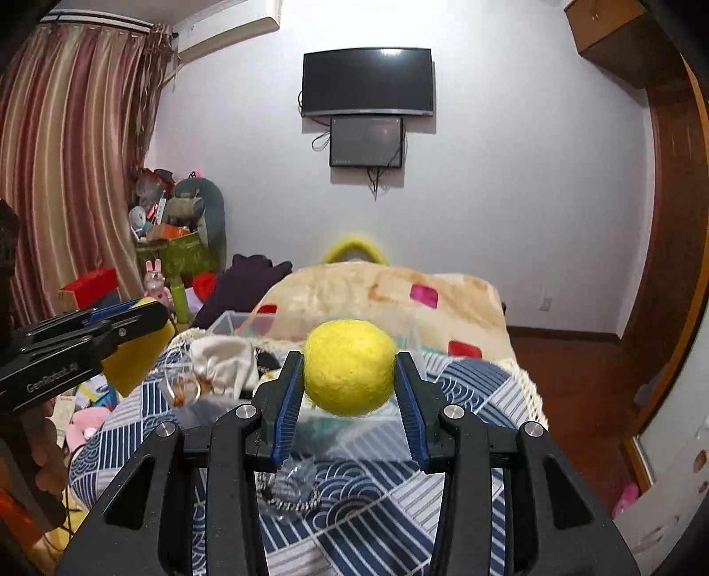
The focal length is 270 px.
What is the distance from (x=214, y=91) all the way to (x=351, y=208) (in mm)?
1309

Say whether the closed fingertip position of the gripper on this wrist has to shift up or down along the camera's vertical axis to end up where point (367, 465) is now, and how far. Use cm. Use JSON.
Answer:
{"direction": "down", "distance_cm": 12.0}

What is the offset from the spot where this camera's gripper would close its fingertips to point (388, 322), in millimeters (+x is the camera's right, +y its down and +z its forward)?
(49, -2, 203)

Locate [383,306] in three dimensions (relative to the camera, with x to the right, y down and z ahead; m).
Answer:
(0.095, 0.031, 0.702)

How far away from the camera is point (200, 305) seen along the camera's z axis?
3.454 feet

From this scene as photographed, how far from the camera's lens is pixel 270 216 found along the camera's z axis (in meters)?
1.630

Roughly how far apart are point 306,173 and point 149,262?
98.6cm

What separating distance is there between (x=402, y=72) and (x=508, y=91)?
61.2cm

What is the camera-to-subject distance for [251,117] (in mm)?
1384

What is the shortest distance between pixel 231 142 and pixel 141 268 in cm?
101.5

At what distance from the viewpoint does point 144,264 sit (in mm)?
1405

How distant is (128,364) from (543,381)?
66.48 inches

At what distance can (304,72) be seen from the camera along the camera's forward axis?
1163mm

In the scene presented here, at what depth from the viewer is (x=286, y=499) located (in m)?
0.164

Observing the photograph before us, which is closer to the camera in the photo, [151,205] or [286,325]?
[286,325]

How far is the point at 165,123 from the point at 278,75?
101.9cm

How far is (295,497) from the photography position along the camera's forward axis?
0.168m

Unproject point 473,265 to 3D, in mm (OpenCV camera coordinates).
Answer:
(737, -170, 1483)

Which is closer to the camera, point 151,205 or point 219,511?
point 219,511

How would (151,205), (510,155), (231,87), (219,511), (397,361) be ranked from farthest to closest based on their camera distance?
(151,205) > (231,87) > (510,155) > (397,361) > (219,511)

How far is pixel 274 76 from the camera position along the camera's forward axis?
4.093 ft

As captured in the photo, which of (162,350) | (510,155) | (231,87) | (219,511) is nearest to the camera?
(219,511)

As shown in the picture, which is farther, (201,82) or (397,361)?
(201,82)

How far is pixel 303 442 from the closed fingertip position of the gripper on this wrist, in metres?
0.138

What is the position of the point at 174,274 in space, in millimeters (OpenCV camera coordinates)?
(-1013, -116, 1385)

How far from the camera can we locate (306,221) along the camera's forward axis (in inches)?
62.84

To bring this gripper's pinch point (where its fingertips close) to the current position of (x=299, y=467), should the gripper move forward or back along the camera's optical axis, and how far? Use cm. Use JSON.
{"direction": "forward", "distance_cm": 6.0}
